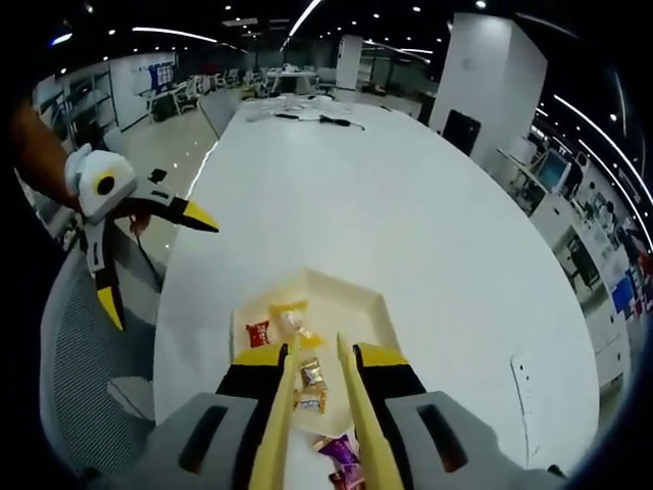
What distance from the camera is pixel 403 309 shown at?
0.307 meters

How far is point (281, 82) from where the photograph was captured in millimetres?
3785

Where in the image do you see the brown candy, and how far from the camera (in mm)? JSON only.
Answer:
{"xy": [312, 374], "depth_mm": 227}

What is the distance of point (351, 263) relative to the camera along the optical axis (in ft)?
1.165

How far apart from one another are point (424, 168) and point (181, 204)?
0.716 m

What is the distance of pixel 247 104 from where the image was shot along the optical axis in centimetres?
104.8

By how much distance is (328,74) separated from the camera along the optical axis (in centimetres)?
413.0

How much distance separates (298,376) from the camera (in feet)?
0.749

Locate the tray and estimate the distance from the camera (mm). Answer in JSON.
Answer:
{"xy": [377, 316], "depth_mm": 280}

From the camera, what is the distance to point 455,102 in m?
1.845

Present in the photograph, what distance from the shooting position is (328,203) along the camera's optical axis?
17.82 inches

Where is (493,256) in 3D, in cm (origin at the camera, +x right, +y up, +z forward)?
(42.2, -1.7, 40.9)

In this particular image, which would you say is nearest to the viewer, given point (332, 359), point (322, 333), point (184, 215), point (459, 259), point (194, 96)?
point (184, 215)

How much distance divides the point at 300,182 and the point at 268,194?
0.087 meters

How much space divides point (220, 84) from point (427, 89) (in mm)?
5752

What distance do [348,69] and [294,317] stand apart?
6.164 metres

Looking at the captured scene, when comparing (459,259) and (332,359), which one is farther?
(459,259)

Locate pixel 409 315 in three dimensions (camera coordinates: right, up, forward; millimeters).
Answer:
(134, -101, 301)
